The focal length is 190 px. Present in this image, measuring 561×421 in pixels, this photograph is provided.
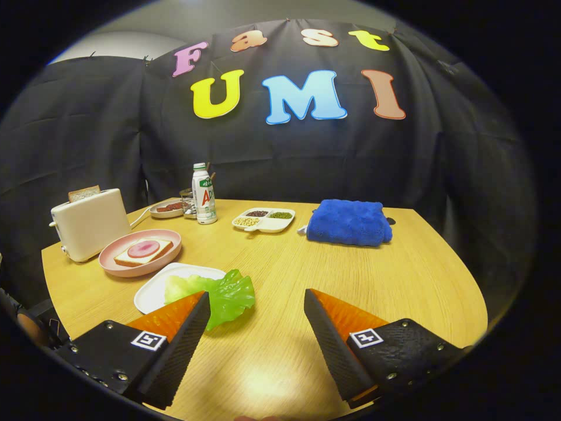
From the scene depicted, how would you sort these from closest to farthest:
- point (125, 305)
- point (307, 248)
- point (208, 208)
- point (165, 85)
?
point (125, 305)
point (307, 248)
point (208, 208)
point (165, 85)

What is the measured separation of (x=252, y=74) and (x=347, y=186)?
76.3 cm

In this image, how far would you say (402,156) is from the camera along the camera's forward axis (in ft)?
2.093

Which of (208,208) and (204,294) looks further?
(208,208)

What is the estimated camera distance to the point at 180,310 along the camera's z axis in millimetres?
93

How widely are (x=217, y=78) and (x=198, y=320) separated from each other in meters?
1.138

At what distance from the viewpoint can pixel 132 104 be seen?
745 millimetres

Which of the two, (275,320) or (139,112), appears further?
(139,112)

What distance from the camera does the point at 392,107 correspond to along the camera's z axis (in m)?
0.593

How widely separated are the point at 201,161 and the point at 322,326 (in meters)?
0.918

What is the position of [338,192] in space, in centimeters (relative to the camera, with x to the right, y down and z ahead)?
(23.2, -8.4, 73.5)

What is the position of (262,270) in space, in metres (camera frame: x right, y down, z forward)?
(-0.029, 0.113, 0.299)

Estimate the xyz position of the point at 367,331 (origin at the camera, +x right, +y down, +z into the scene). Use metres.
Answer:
(0.044, 0.064, 0.065)

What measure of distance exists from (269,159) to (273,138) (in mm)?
103

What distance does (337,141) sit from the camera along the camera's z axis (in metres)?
0.693

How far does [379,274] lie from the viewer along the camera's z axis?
0.891 ft

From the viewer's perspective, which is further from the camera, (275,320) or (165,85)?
(165,85)

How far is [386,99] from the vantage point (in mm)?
590

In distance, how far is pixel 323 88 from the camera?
2.131ft

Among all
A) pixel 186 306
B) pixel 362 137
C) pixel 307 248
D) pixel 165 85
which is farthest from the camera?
pixel 165 85

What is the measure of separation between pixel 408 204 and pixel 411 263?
501mm

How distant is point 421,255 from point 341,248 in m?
0.184

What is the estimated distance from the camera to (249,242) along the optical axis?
1.309 ft
